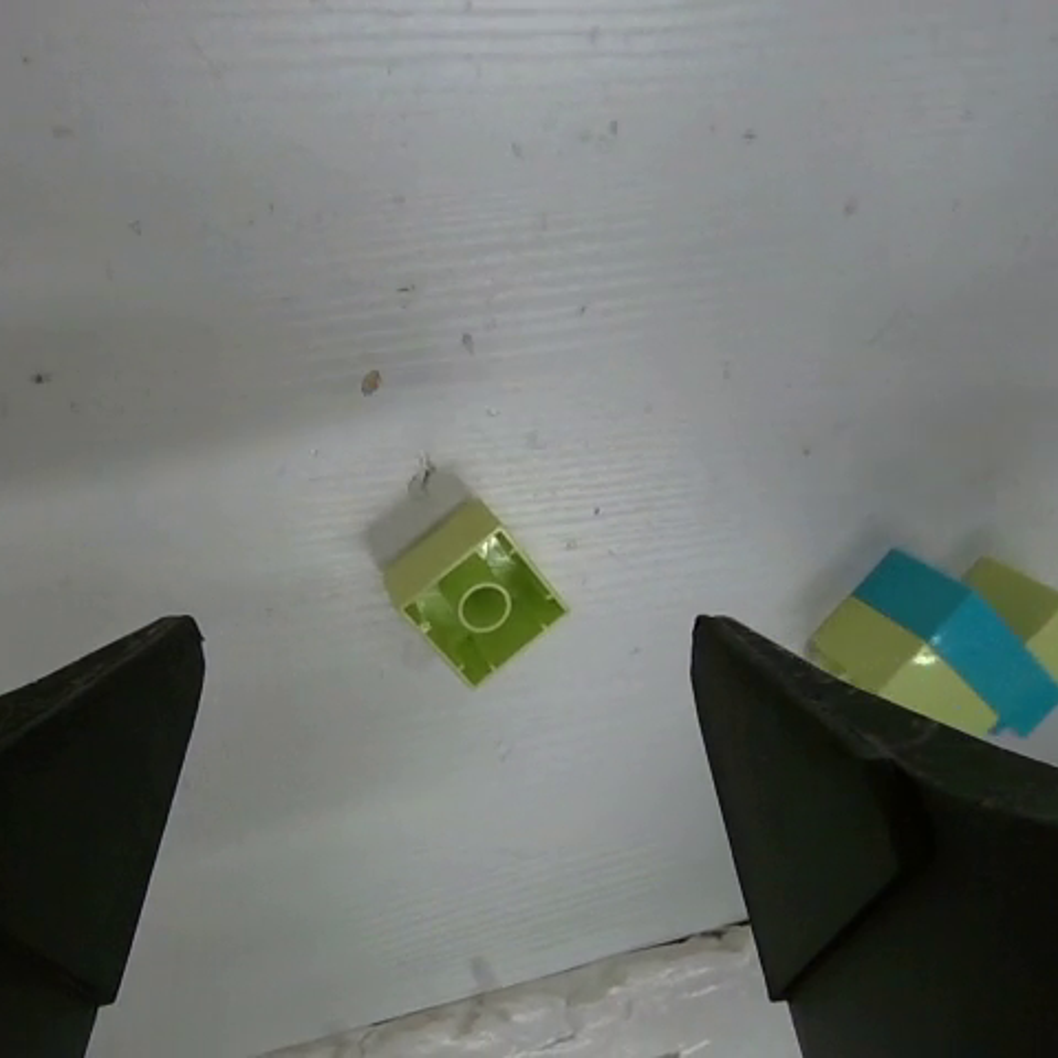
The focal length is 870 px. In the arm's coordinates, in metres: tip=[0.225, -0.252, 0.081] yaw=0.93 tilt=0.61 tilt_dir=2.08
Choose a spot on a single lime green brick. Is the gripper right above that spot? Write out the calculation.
Single lime green brick: pixel (481, 589)
Going straight down, the gripper lands at: (372, 517)
Error right in the picture ≈ 0.024 m
Error up in the picture ≈ -0.015 m
Picture right, in the arm's axes = (cos(yaw), sin(yaw)) = (cos(0.93), sin(0.93)) = (0.598, 0.802)
Picture up, in the arm's axes = (-sin(yaw), cos(yaw)) = (-0.802, 0.598)
Move = error right × picture right + error up × picture up = 0.024 × (0.598, 0.802) + (-0.015) × (-0.802, 0.598) = (0.026, 0.010) m
Target = tip + move = (0.225, -0.252) + (0.026, 0.010) = (0.251, -0.242) m
Distance to move = √(0.026² + 0.010²) = 0.028 m
Lined up (within 0.02 m)? 0.028 ≥ 0.02, so no
